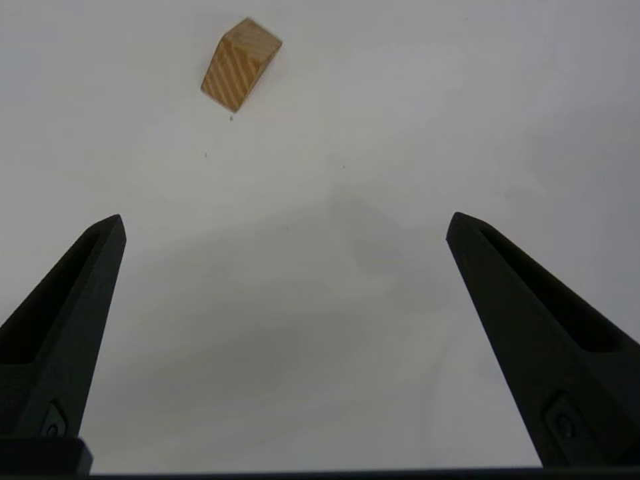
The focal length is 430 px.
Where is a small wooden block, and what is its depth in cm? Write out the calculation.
Pixel: (247, 49)
Endpoints: (213, 98), (261, 26)
Size in the image = sqrt((261 - 213)**2 + (98 - 26)**2) = 87 px
Actual size ~ 4.7 cm
Depth = focal length * actual size / size in the image = 430 * 4.7 / 87 = 23.2 cm
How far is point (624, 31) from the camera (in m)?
0.246
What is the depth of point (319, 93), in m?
0.244
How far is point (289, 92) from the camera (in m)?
0.244
